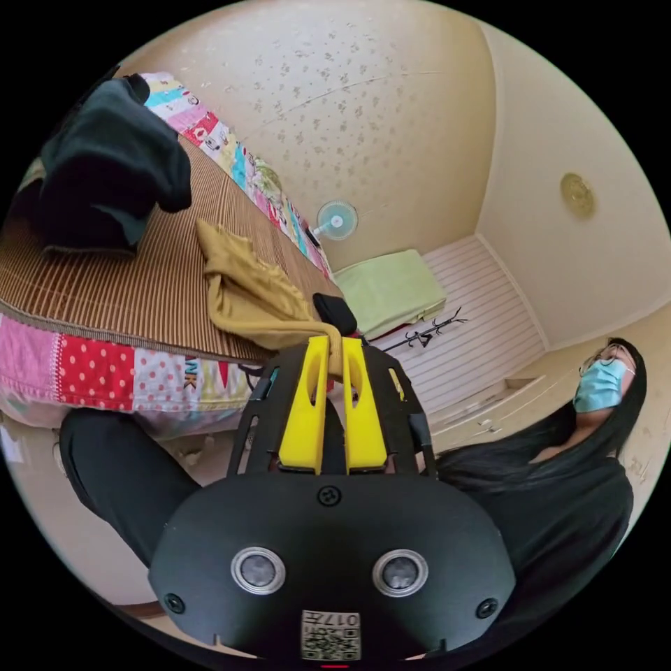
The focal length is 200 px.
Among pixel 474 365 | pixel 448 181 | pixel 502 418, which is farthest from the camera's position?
pixel 474 365

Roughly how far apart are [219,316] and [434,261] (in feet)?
10.316

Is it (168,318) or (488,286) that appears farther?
(488,286)

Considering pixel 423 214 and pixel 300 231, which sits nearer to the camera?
pixel 300 231

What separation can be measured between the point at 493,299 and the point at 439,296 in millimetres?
975

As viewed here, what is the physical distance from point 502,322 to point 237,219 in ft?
10.559

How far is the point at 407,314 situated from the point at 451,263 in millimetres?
1246

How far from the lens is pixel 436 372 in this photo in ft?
8.157

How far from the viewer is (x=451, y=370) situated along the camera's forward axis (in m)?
2.438

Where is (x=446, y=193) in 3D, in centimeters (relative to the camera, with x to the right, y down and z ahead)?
(130.3, -181.6, 180.2)

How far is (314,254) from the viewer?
147.4 centimetres

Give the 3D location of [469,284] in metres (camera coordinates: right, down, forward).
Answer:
(1.928, -0.857, 2.507)

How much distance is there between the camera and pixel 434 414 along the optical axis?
2.422 m

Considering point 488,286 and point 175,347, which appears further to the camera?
point 488,286

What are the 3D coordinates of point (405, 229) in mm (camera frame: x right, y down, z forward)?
(847, -1455, 2251)

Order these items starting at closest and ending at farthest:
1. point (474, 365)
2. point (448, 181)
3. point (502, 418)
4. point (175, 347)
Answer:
point (175, 347) < point (502, 418) < point (448, 181) < point (474, 365)

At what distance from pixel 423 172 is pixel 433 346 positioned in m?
2.145

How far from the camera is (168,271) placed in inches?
10.20

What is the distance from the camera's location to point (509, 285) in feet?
7.612

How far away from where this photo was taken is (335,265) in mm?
2497

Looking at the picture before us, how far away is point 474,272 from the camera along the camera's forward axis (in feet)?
8.219

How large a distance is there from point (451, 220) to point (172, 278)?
3174 millimetres

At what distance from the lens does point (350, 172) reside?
140.6cm
